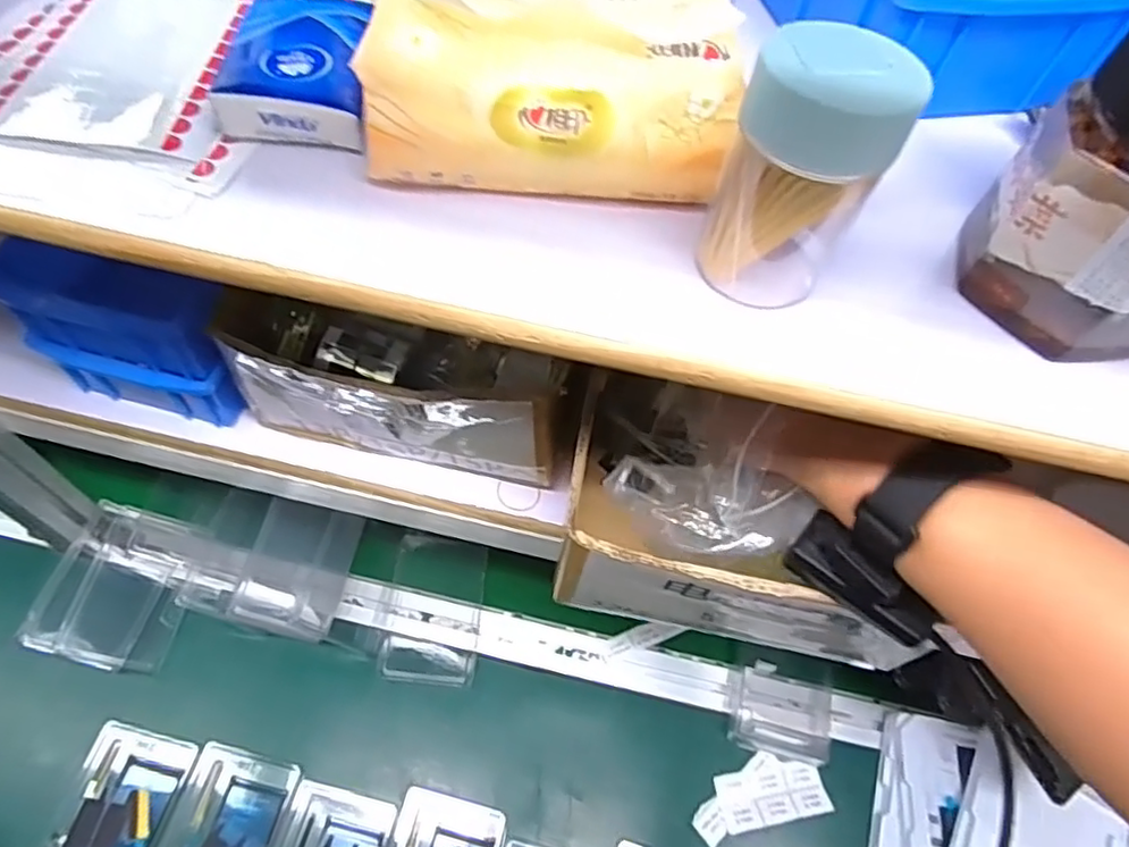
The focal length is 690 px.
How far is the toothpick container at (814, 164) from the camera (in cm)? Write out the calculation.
Opposite edges: (872, 30), (720, 295)
Physical size ≈ 10.0 cm
Apparent size = sqrt((872 - 720)^2 + (295 - 30)^2) = 305 px
Depth = focal length * physical size / apparent size = 690 * 10.0 / 305 = 22.6 cm
